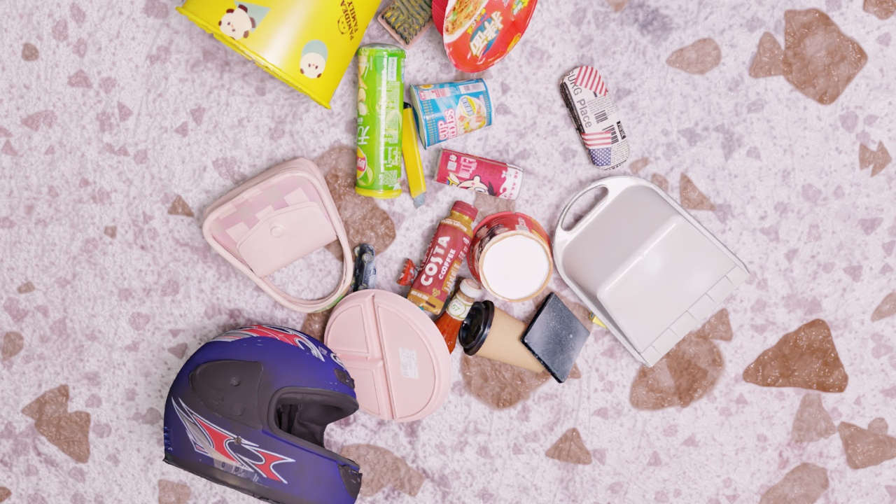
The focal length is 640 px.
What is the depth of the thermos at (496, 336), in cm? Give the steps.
Opposite edges: (461, 346), (544, 367)
Real span parallel to the image plane ≈ 13.6 cm
Span in pixels = √((544 − 461)² + (367 − 346)²) = 86 px
Depth = focal length × real span / span in pixels = 640 × 13.6 / 86 = 101.2 cm
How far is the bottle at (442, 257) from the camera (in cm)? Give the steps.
Opposite edges: (468, 203), (422, 309)
Real span parallel to the image plane ≈ 17.8 cm
Span in pixels = √((468 − 422)² + (309 − 203)²) = 116 px
Depth = focal length × real span / span in pixels = 640 × 17.8 / 116 = 98.2 cm
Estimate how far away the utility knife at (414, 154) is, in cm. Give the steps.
Opposite edges: (403, 102), (421, 205)
Real span parallel to the image plane ≈ 16.2 cm
Span in pixels = √((421 − 403)² + (205 − 102)²) = 105 px
Depth = focal length × real span / span in pixels = 640 × 16.2 / 105 = 98.7 cm
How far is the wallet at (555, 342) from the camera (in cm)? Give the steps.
Opposite edges: (551, 292), (562, 382)
Real span parallel to the image plane ≈ 14.3 cm
Span in pixels = √((562 − 551)² + (382 − 292)²) = 91 px
Depth = focal length × real span / span in pixels = 640 × 14.3 / 91 = 100.6 cm
